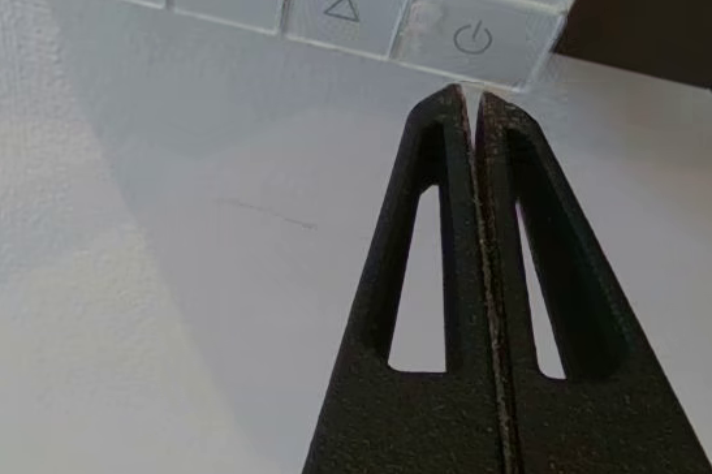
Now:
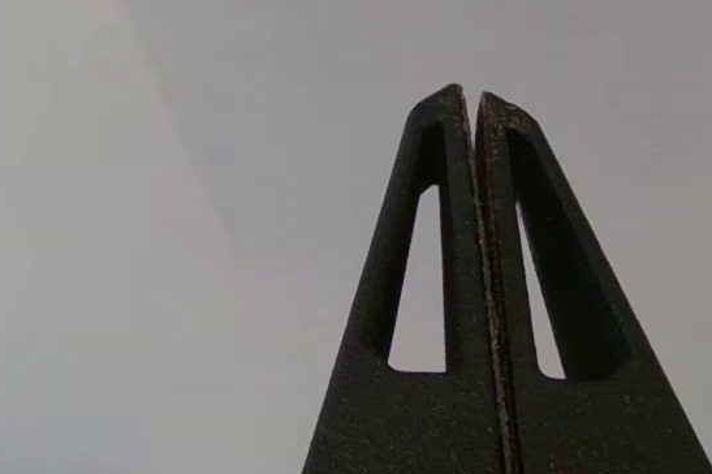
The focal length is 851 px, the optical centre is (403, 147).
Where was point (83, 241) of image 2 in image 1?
[69, 466]
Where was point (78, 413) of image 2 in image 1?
out of view
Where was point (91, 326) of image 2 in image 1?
out of view
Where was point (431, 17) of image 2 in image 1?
hidden
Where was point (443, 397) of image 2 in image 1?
on the gripper
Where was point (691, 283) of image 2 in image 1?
out of view
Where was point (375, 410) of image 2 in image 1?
on the gripper
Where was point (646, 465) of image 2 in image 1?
on the gripper
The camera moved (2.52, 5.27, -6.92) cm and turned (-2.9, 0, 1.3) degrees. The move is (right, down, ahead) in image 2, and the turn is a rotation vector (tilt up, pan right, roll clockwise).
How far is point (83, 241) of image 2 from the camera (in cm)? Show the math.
In image 1: (69, 466)
Lens distortion: small
Without the rotation = (69, 466) rotated by (2.9, 0, -1.3) degrees = (82, 425)
Shift in y = 425 − 241 = 184 px
Pixels from centre = 425 − 147 = 278 px
Depth = (focal length × move down − pixels from centre × move ahead) ÷ shift = (851 × 5.27 − 278 × (-6.92)) ÷ 184 = (4484.77 − (-1923.76)) ÷ 184 = 6408.53 ÷ 184 = 34.8 cm
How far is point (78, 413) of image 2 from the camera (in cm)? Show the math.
In image 1: out of view, so can't triangulate
Estimated depth ≈ 47.1 cm
